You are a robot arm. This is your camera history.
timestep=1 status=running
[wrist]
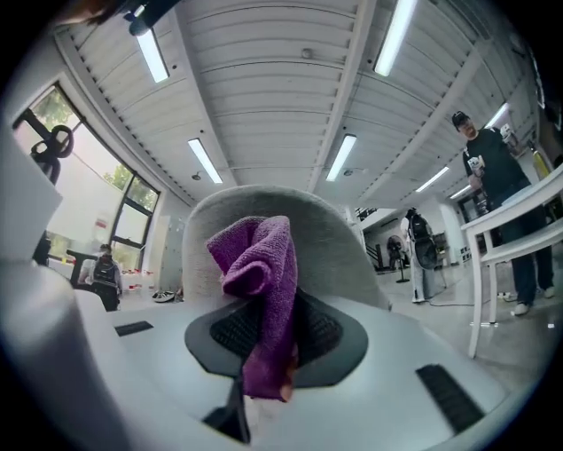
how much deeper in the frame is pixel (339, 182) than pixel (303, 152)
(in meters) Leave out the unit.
1.02
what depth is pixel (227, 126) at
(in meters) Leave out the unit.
1.87
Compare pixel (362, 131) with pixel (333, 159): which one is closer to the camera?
pixel (362, 131)
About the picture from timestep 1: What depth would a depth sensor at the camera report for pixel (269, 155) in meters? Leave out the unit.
2.62
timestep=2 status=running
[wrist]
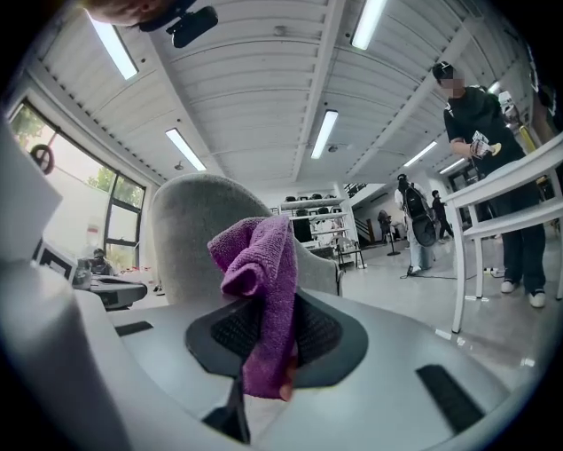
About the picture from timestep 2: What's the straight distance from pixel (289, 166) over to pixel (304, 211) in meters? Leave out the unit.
1.36
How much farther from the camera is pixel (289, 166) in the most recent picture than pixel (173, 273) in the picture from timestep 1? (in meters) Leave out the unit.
1.00
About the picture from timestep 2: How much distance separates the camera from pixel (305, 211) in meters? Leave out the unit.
3.54
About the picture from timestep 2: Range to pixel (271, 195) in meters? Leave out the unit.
4.42
